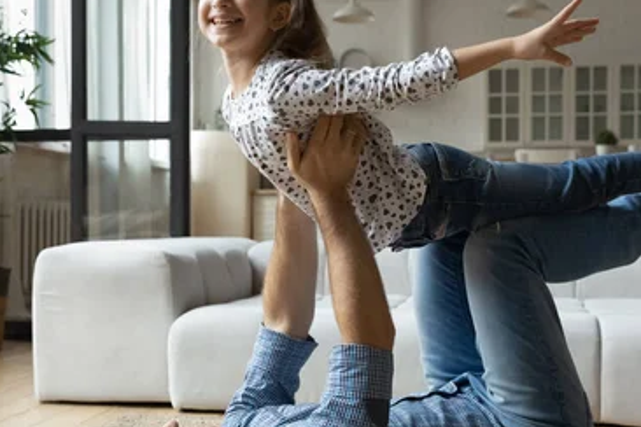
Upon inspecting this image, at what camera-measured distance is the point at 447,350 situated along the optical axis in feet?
6.87

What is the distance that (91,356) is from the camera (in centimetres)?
330

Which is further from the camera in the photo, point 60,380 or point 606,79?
point 606,79

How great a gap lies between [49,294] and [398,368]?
1200 millimetres

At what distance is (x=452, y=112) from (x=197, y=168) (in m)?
2.75

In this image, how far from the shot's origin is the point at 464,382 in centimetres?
201

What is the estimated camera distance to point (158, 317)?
325 cm

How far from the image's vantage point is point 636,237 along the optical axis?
6.76 feet

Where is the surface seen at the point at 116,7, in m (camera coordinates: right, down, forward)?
(-0.93, -0.94, 4.69)

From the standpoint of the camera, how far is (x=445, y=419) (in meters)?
1.82

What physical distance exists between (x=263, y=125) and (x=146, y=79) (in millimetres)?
2971

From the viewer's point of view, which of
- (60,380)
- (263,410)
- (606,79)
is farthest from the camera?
(606,79)

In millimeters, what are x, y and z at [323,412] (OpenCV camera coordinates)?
(4, 316, 1617)

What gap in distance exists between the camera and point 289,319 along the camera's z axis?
194 centimetres

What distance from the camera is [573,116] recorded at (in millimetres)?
9939

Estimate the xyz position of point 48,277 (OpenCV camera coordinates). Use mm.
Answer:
(-903, 212, 3379)

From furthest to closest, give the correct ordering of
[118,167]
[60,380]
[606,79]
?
[606,79]
[118,167]
[60,380]

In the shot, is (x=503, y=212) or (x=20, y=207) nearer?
(x=503, y=212)

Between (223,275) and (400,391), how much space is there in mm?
918

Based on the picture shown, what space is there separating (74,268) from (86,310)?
0.15 meters

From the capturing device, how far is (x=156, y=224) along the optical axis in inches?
182

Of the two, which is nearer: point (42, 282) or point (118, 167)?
point (42, 282)

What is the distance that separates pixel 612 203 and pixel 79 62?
313 cm
